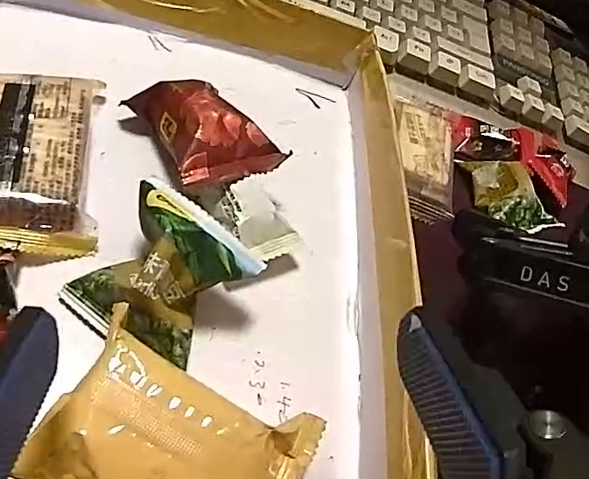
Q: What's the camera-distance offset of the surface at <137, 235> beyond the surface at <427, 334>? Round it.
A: ~0.10m
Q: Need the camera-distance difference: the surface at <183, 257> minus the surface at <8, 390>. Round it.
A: ~0.09m
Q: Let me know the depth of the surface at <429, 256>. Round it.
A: ~0.25m
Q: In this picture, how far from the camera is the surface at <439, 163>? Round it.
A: ~0.28m
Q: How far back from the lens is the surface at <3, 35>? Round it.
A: ~0.24m
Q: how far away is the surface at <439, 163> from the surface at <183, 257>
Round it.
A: ~0.16m
